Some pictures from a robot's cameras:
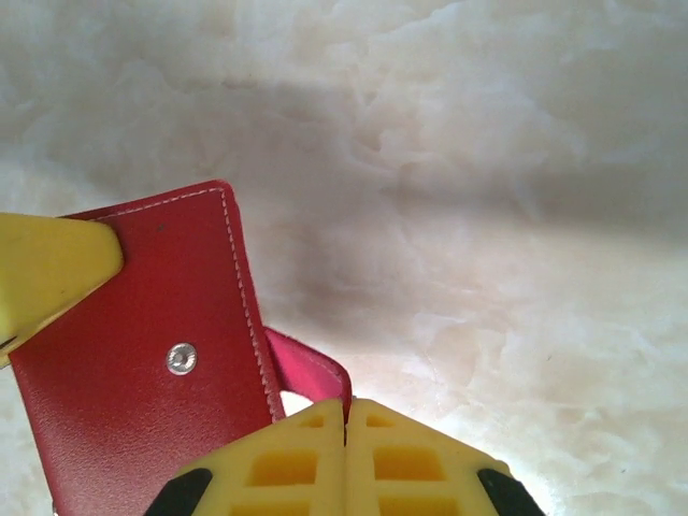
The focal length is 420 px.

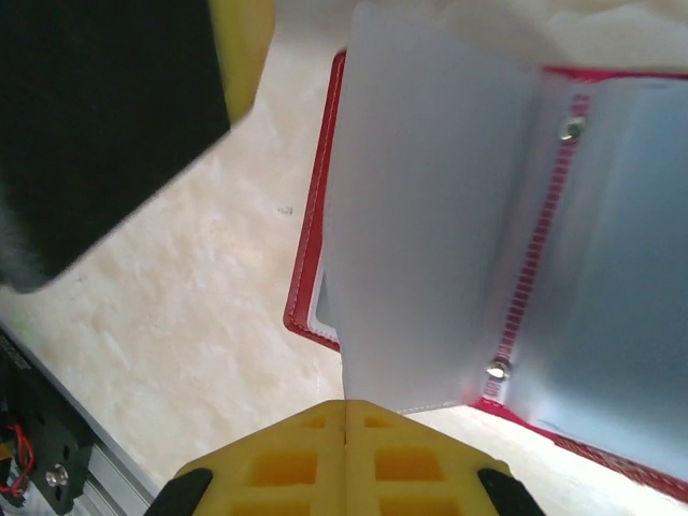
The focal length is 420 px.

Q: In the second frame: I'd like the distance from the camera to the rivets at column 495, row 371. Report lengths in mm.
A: 133 mm
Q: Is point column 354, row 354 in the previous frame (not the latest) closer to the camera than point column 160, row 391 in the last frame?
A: yes
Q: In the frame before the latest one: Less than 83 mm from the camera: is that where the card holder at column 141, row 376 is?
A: no
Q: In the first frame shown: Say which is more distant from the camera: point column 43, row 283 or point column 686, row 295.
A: point column 686, row 295
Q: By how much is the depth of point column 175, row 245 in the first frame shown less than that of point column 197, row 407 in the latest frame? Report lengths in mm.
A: 79 mm
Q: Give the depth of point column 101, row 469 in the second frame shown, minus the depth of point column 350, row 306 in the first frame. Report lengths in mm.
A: 73 mm
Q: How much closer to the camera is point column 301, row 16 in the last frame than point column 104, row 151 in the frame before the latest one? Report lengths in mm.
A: 77 mm
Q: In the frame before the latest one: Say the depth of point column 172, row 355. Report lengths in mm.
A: 128 mm
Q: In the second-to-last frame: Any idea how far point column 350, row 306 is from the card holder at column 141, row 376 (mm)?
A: 92 mm
